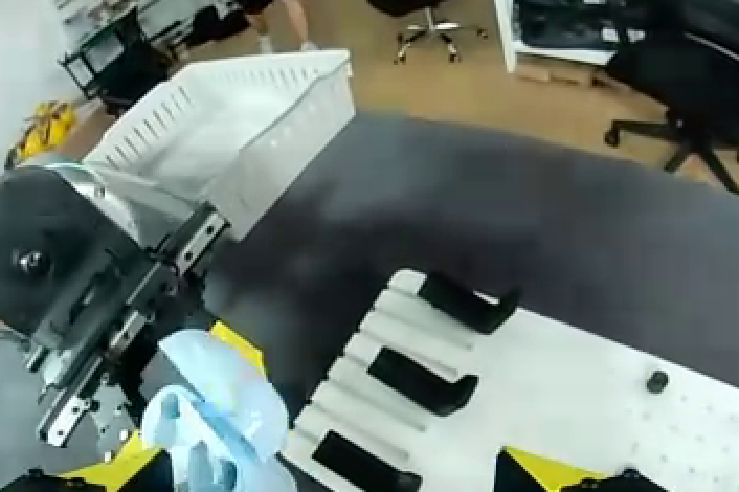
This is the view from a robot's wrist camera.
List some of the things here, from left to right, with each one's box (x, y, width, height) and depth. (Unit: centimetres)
1. white plastic basket: [86, 50, 270, 187], 56.7 cm
2. black plastic part: [368, 348, 111, 69], 25.7 cm
3. black plastic part: [419, 272, 102, 63], 27.9 cm

